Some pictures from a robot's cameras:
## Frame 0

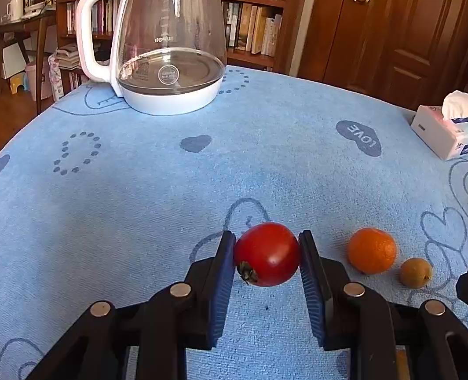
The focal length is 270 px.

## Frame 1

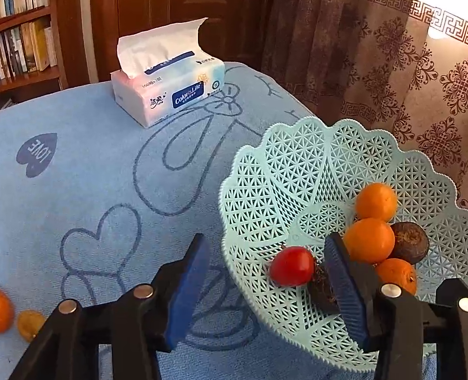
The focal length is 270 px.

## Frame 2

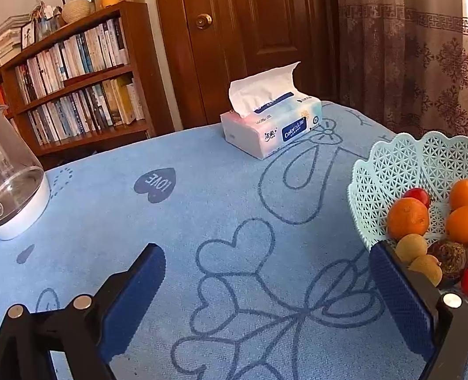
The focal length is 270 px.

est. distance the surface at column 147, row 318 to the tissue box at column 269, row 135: 0.256 m
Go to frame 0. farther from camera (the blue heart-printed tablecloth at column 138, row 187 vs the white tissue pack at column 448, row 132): the white tissue pack
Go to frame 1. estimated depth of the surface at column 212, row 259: 0.198 m
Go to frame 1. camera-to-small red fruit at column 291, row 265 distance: 0.161 m
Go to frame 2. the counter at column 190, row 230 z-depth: 0.271 m
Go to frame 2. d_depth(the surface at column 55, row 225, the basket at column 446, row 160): 0.085 m
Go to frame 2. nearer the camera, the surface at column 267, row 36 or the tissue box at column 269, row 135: the tissue box at column 269, row 135
